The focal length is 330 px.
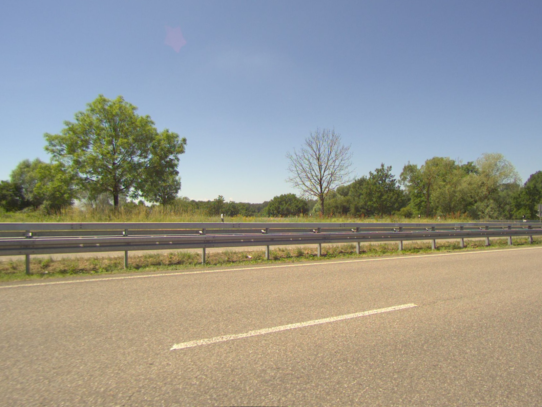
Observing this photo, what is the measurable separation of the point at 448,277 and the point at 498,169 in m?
54.0

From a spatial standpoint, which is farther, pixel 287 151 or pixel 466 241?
pixel 287 151

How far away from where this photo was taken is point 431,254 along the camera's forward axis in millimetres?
11143

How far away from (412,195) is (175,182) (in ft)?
180

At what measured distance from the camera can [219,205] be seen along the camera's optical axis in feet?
254

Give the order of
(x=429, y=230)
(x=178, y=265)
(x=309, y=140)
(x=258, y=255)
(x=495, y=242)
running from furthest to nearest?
(x=309, y=140)
(x=495, y=242)
(x=429, y=230)
(x=258, y=255)
(x=178, y=265)

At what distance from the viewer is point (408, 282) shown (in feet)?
22.4

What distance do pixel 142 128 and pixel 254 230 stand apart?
65.8ft

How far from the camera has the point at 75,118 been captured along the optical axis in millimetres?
22577

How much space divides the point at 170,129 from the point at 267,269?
22.3 metres

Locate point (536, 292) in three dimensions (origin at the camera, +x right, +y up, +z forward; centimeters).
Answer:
(488, -157, 639)

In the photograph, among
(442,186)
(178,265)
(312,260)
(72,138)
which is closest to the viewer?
(178,265)

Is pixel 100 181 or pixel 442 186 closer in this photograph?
pixel 100 181

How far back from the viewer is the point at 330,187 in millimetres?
34901

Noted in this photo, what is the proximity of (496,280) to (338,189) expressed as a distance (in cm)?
2802

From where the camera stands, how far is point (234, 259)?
925 centimetres

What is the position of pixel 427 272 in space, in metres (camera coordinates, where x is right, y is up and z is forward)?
(3.63, -1.54, 7.94)

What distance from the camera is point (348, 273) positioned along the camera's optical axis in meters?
7.39

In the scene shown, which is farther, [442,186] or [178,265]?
[442,186]

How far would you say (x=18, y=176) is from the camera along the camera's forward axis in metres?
48.4

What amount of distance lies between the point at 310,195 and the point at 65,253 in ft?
100.0

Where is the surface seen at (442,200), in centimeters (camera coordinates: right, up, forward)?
(2667, 49, 5339)

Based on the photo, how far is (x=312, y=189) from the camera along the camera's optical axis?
35622 mm
